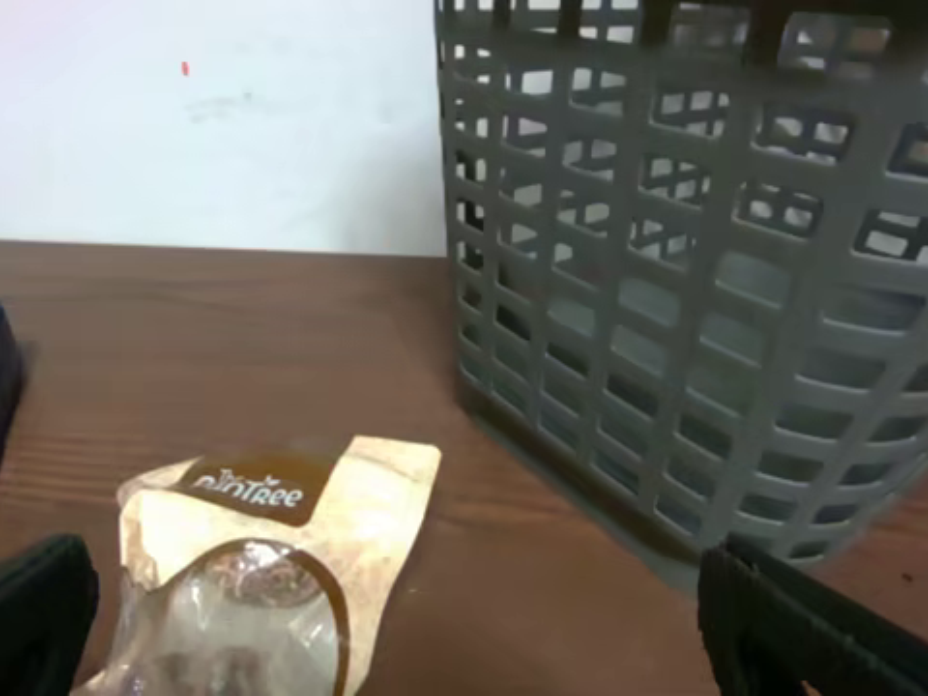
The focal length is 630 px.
Looking at the image, is the beige PanTree pouch seen at x=267, y=538 situated on the gripper's left or right?
Answer: left
Question for the scene: gripper goes 7.6 centimetres ahead in its facing direction — is the beige PanTree pouch seen at x=267, y=538 still beyond it?
Answer: yes
